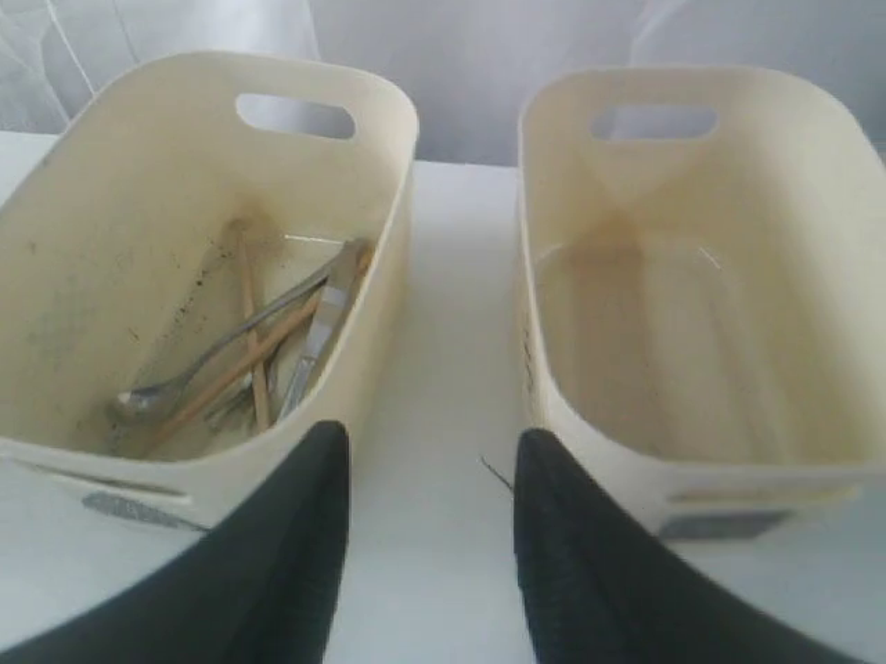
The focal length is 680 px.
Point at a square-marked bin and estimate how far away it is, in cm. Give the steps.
Position in the image: (118, 269)
Opposite edges: (175, 513), (221, 53)
Span in pixels = √((221 − 175)² + (513 − 53)²) = 462 px
True span ≈ 25.1 cm
Depth = focal length × true span ÷ span in pixels = 680 × 25.1 ÷ 462 = 36.9 cm
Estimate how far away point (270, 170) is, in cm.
44.8
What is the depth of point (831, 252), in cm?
34.5
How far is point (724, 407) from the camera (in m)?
0.41
